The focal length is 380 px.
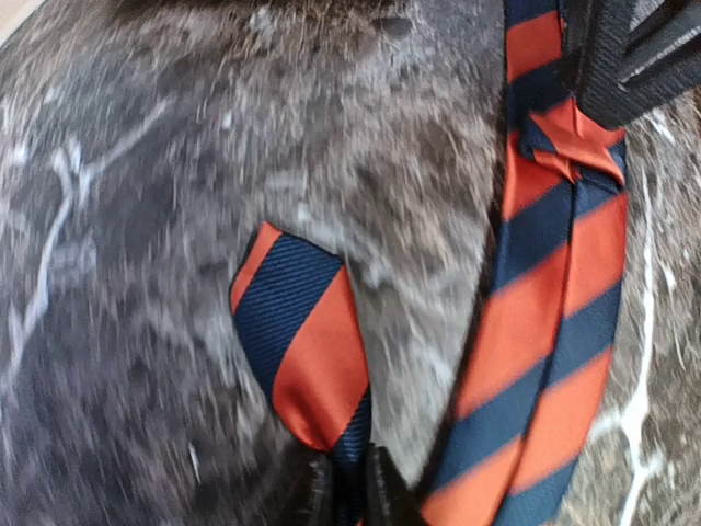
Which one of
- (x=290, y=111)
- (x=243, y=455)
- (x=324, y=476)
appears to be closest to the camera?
(x=324, y=476)

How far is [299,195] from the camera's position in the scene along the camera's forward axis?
0.374ft

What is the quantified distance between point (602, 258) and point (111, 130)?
0.605ft

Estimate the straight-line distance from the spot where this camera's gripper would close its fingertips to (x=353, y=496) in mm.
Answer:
11

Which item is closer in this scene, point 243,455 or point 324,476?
point 324,476

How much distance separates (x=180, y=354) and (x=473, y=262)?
0.093 meters

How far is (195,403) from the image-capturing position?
0.099m

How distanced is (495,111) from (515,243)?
2.07 inches

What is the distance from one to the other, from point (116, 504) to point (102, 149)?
12.5 cm

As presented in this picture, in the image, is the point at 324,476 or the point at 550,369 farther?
the point at 550,369

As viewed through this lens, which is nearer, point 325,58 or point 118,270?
point 118,270

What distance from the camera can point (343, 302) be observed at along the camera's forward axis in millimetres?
97

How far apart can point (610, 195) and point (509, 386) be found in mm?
80

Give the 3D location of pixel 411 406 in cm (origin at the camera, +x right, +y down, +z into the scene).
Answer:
(2.0, 4.0, 10.1)

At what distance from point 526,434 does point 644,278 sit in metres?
0.078

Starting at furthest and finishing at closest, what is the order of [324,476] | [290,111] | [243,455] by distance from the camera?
[290,111], [243,455], [324,476]

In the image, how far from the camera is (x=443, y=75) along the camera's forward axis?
127mm

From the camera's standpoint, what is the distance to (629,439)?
9.8cm

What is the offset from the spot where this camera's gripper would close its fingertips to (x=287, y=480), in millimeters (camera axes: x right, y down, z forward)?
(-18, 8, 2)

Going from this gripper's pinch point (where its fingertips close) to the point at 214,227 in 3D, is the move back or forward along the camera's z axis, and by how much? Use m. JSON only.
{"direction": "forward", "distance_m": 0.019}

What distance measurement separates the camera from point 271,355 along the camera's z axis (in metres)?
0.095

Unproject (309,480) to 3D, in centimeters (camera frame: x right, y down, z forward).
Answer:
(-0.7, 4.8, 7.3)

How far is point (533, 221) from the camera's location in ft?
0.365

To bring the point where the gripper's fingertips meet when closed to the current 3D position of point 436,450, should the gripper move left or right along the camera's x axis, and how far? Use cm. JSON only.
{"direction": "right", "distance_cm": 2.5}

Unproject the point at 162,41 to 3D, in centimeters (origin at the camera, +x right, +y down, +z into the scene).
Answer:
(-7.6, -9.6, 12.9)

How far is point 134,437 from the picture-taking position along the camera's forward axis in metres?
0.095

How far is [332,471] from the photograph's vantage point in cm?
8.1
